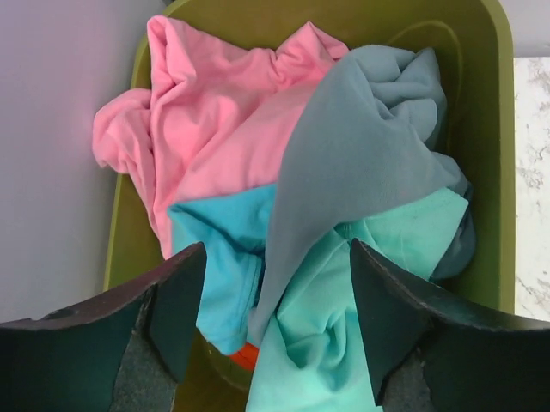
Tell me how far into the scene the surface at (119,212) sits, measured from the camera. Round it. Don't use digits. Answer: Twenty-seven centimetres.
Identify whichever of the surface at (15,93) and the surface at (55,185) lies farther from the camera. Answer: The surface at (55,185).
depth of the surface at (185,39)
Round it. Don't use digits. Answer: Twenty-seven centimetres.
Which one is more in the foreground, the surface at (21,55) or the surface at (108,151)? Answer: The surface at (21,55).
